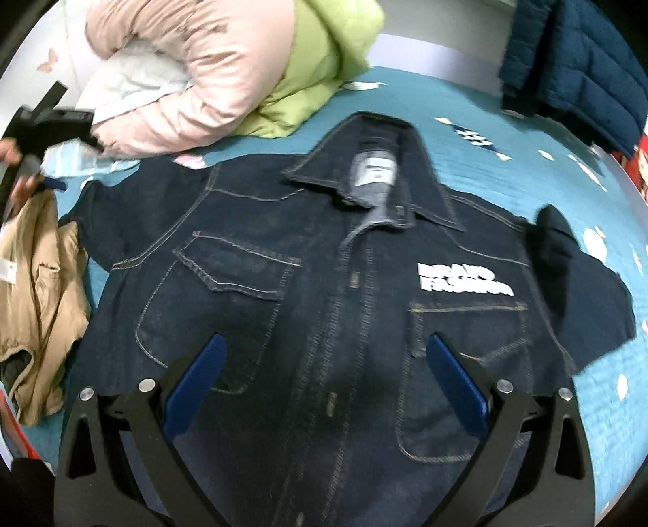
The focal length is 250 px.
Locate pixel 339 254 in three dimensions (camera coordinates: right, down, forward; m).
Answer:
(0.013, -0.009, 0.208)

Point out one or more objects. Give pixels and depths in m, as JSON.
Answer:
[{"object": "denim jacket", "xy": [324, 292], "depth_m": 0.190}, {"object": "green quilt", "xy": [324, 65], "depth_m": 0.327}]

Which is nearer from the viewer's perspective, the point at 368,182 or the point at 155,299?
the point at 155,299

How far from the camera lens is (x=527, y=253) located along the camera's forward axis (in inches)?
8.44

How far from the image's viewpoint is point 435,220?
22.9 centimetres

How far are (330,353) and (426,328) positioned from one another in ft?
0.243

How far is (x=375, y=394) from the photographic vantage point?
0.150 m

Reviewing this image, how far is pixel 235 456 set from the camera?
12.5cm

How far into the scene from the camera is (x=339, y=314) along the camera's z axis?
0.593ft

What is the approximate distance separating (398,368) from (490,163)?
0.366 metres

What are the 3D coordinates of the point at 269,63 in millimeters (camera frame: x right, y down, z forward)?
(-73, -269, 248)

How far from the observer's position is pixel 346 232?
0.724 ft

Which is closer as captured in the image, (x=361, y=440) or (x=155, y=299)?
(x=361, y=440)

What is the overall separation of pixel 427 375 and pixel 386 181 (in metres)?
0.194

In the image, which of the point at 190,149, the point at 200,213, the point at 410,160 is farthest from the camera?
the point at 190,149

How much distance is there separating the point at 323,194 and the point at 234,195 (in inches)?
3.74

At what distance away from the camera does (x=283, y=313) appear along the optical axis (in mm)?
180

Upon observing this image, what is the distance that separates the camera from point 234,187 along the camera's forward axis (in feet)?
0.843
